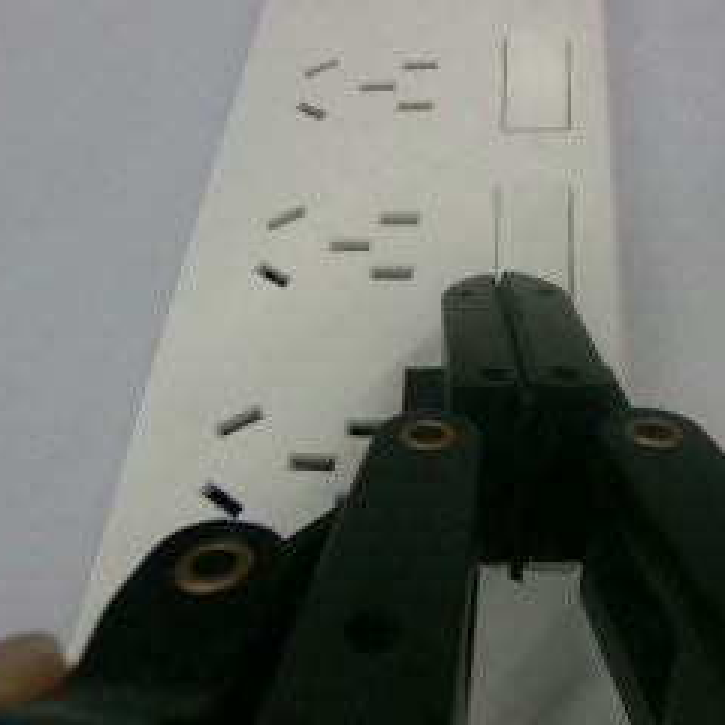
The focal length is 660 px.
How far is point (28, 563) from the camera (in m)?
0.13
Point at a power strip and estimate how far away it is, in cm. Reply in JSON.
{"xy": [324, 243], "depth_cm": 13.5}
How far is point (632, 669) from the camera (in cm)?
7.3
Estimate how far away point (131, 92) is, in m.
0.20
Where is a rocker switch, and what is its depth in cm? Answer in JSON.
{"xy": [536, 231], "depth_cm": 12.9}
